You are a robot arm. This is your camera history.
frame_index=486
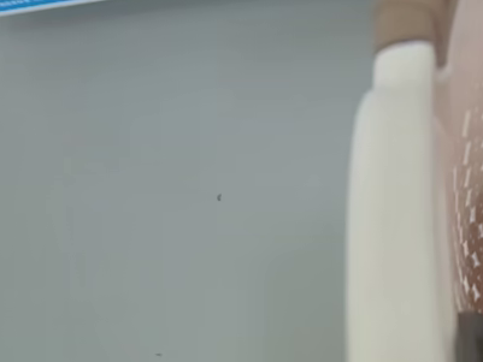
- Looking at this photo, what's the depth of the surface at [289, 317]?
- about 21.8 centimetres
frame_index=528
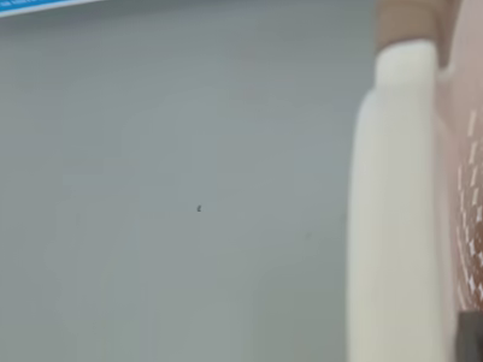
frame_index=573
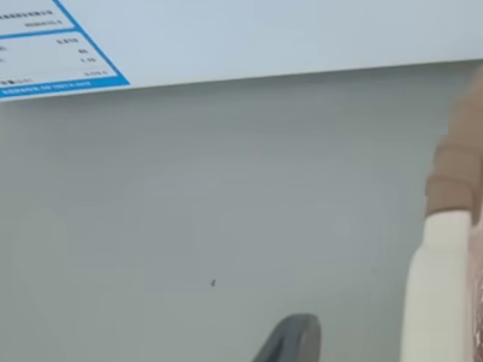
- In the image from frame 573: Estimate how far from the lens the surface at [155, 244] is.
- about 26.5 centimetres
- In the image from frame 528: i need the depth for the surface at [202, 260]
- about 23.0 centimetres
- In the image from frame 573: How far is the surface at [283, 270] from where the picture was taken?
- about 24.1 centimetres
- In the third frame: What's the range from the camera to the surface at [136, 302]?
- about 25.8 centimetres
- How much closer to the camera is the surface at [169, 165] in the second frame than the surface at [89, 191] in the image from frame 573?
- 4.1 centimetres
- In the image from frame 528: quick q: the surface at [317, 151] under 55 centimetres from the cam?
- yep
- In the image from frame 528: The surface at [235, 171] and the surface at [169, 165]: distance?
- about 2.5 centimetres
